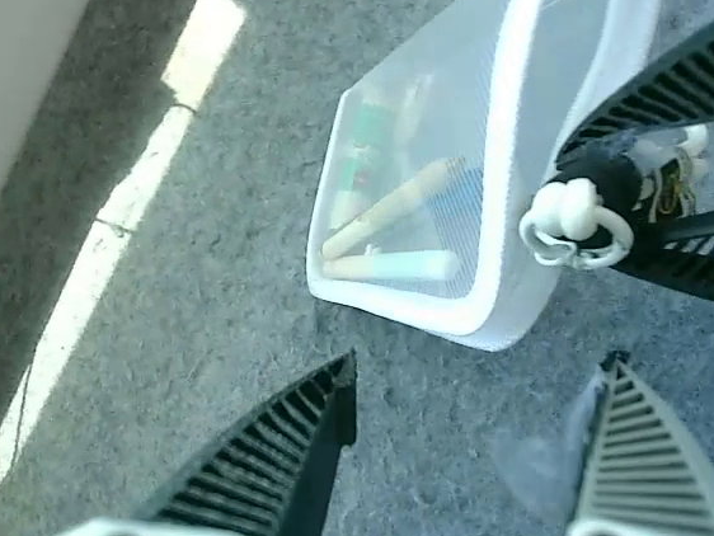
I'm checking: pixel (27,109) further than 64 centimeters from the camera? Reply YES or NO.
NO.
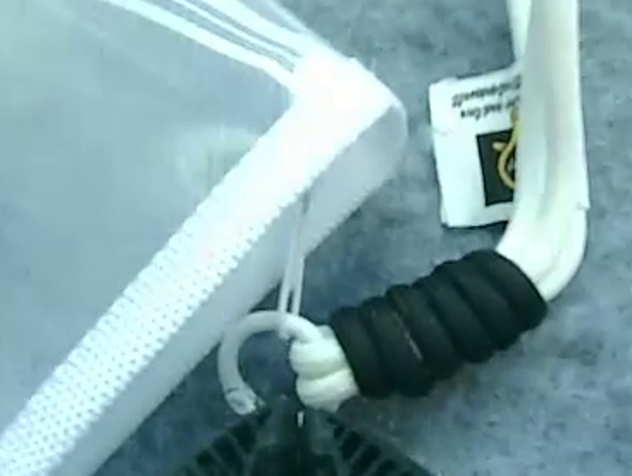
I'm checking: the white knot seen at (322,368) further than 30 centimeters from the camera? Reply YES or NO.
NO.
